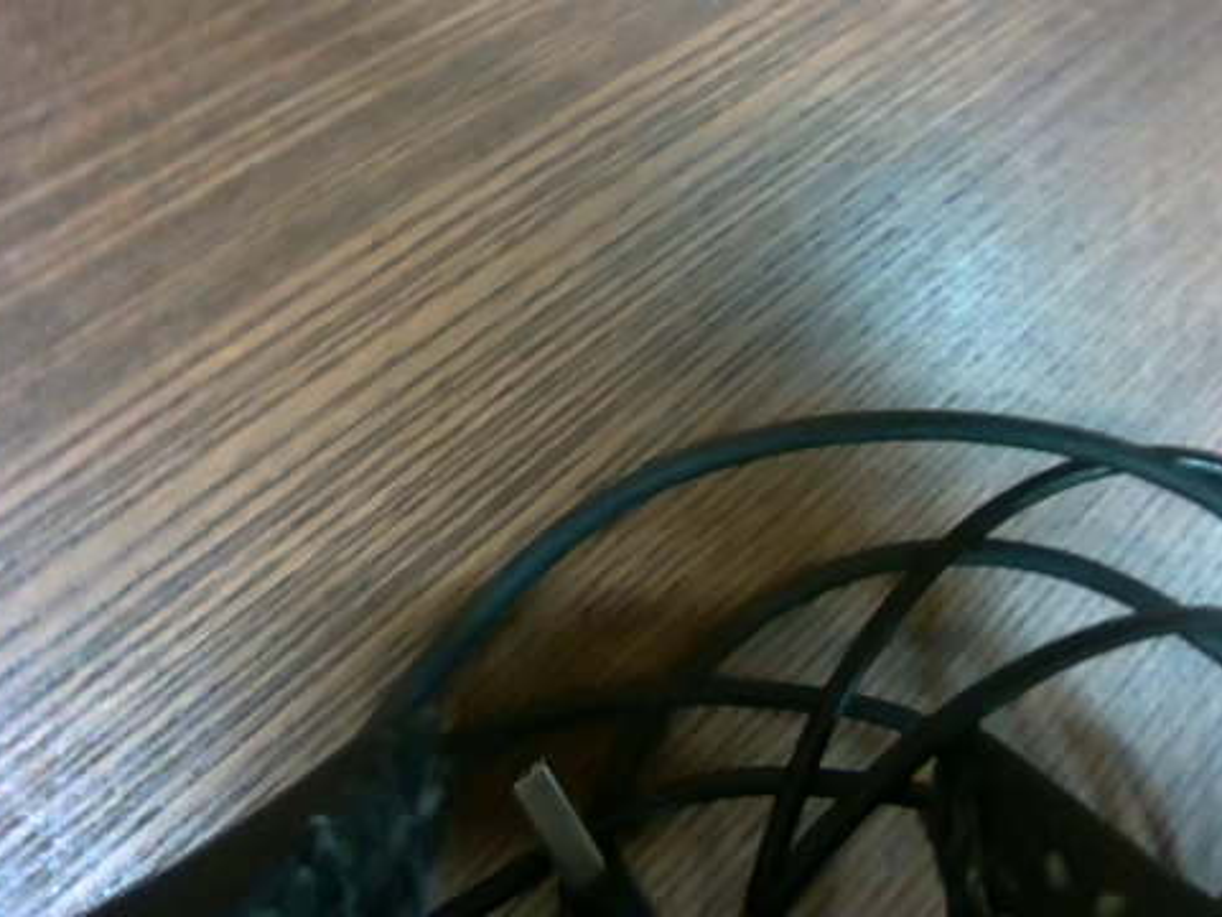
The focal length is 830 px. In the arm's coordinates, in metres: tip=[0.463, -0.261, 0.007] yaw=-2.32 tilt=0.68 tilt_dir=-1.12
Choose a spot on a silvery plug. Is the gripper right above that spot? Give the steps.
Silvery plug: pixel (551, 816)
Where the gripper would land: (656, 731)
Error right in the picture: about -0.015 m
Error up in the picture: about -0.009 m
Picture right, in the arm's axes = (cos(yaw), sin(yaw)) = (cos(-2.32), sin(-2.32)) = (-0.681, -0.732)
Picture up, in the arm's axes = (-sin(yaw), cos(yaw)) = (0.732, -0.681)
Move = error right * picture right + error up * picture up = -0.015 * (-0.681, -0.732) + (-0.009) * (0.732, -0.681) = (0.004, 0.017) m
Target = tip + move = (0.463, -0.261) + (0.004, 0.017) = (0.467, -0.244) m
Distance to move = sqrt(0.004^2 + 0.017^2) = 0.017 m
Lined up (within 0.02 m)? 0.017 < 0.02, so yes
